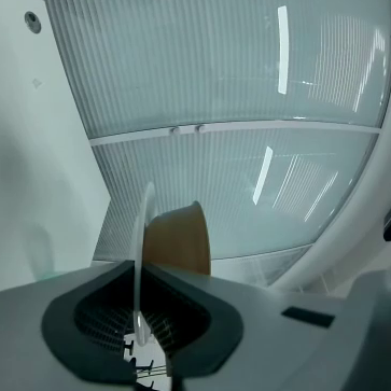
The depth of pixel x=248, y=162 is 30.9 in.
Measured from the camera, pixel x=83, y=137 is 17.4 in away.
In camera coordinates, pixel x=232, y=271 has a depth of 63.5 in.
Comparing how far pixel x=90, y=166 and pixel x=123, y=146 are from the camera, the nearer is pixel x=90, y=166.
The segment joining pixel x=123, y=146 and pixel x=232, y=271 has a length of 60.8 in.
